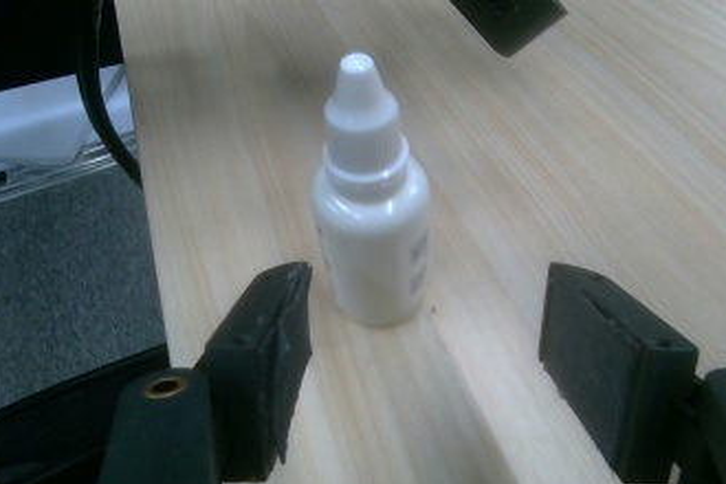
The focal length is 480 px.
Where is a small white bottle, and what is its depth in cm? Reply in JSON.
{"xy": [370, 183], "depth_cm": 10.9}
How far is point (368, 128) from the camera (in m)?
0.10
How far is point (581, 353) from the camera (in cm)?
8.7
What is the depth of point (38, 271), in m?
0.92
